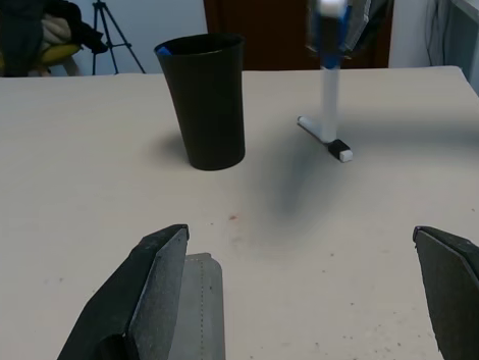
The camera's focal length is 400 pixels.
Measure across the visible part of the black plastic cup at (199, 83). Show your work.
True span ≈ 13.2 cm
Edge pixels: (199, 35), (200, 168)
Span in the image = √((200 − 199)² + (168 − 35)²) = 133 px
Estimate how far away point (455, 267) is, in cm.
9.7
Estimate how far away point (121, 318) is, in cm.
7.8
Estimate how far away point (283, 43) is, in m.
2.08
